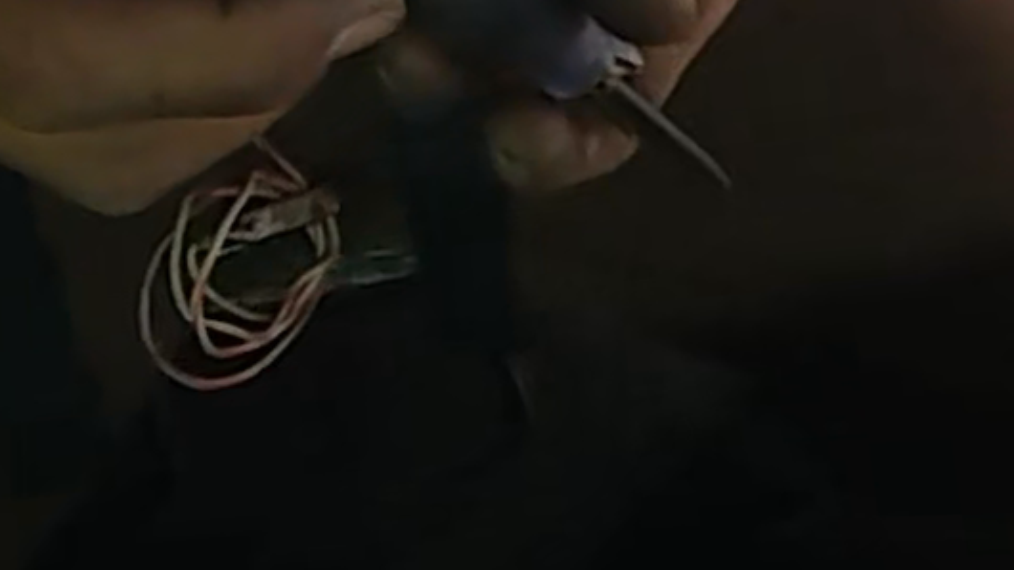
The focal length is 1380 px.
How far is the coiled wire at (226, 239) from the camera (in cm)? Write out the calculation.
Endpoints: (323, 188), (163, 375)
Actual size ≈ 7.1 cm
Size in the image = sqrt((323 - 163)^2 + (375 - 188)^2) = 246 px
Depth = focal length * actual size / size in the image = 1380 * 7.1 / 246 = 39.8 cm
